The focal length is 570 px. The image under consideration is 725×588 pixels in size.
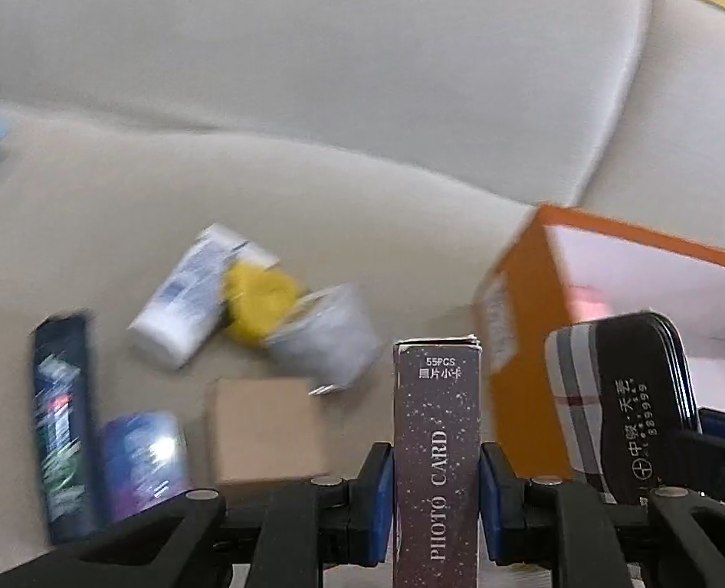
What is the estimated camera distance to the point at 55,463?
25.5 centimetres

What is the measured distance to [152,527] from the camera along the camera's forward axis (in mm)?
84

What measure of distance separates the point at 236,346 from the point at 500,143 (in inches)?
14.21

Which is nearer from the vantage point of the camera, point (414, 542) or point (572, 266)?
point (414, 542)

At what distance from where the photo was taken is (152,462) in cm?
28.5

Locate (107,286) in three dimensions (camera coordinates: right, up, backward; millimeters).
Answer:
(-173, 6, -359)

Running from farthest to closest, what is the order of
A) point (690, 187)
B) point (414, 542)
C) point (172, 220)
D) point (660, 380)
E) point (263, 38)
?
1. point (690, 187)
2. point (263, 38)
3. point (172, 220)
4. point (660, 380)
5. point (414, 542)

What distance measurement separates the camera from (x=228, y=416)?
11.55 inches

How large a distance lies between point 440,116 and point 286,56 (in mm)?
165

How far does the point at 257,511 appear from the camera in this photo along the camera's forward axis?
93 mm

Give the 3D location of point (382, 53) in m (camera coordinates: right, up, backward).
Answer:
(0.013, 0.230, -0.516)

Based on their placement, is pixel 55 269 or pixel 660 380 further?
pixel 55 269

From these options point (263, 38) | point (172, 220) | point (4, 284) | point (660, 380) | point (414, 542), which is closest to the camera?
point (414, 542)

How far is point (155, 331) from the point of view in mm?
321

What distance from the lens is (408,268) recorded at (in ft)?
1.458

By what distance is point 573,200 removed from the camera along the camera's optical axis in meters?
0.612

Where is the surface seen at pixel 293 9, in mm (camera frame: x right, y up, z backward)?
(-73, 266, -489)

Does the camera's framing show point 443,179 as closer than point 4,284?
No

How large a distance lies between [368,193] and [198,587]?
0.438m

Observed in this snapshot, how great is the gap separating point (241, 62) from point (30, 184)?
8.94 inches

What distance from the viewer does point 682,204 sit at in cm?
62.8

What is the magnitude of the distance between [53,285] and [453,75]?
1.329 feet

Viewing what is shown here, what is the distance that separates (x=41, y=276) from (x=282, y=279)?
172mm
